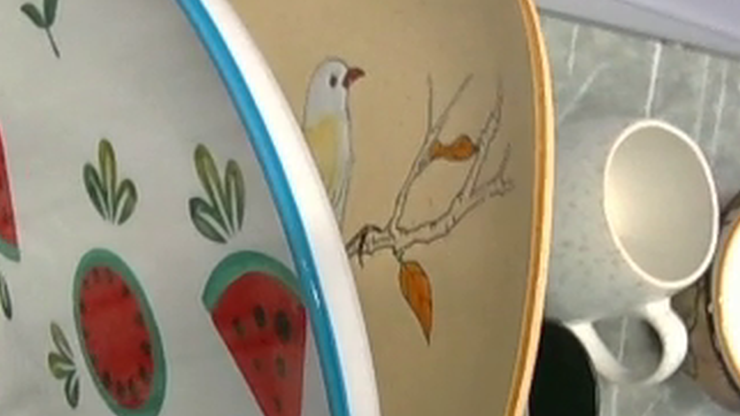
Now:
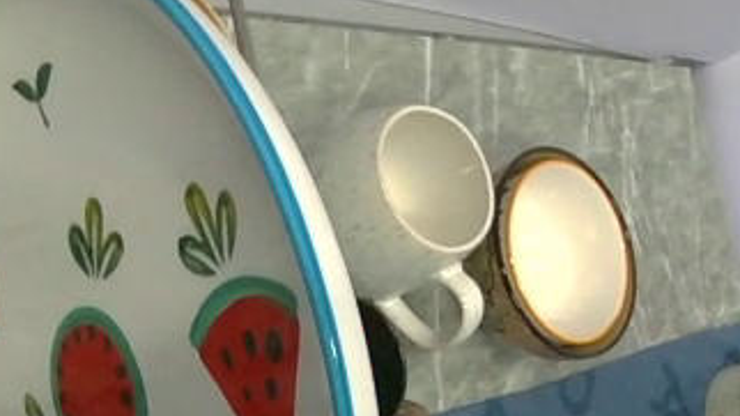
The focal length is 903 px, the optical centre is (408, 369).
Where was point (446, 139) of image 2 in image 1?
[679, 161]
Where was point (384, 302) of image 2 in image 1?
[574, 325]
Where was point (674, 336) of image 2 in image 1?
out of view
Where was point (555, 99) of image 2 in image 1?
out of view
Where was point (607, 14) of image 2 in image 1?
out of view
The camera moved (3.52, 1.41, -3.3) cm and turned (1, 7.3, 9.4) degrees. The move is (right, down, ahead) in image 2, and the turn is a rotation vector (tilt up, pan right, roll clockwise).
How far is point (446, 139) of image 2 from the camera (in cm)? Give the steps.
In image 1: (679, 161)
Lens distortion: small
Without the rotation = (679, 161) rotated by (-1, -7.3, -9.4) degrees = (523, 152)
Shift in x = 523 − 446 = 77 px
Pixels from centre = 523 − 408 = 115 px
Depth = (focal length × move right − pixels from centre × move ahead) ÷ shift = (903 × 3.52 − 115 × (-3.3)) ÷ 77 = (3178.56 − (-379.5)) ÷ 77 = 3558.06 ÷ 77 = 46.2 cm
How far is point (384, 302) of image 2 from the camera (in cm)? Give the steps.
In image 1: (574, 325)
Lens distortion: small
Without the rotation = (574, 325) rotated by (-1, -7.3, -9.4) degrees = (450, 324)
Shift in x = 450 − 384 = 66 px
Pixels from centre = 450 − 408 = 42 px
Depth = (focal length × move right − pixels from centre × move ahead) ÷ shift = (903 × 3.52 − 42 × (-3.3)) ÷ 66 = (3178.56 − (-138.6)) ÷ 66 = 3317.16 ÷ 66 = 50.3 cm
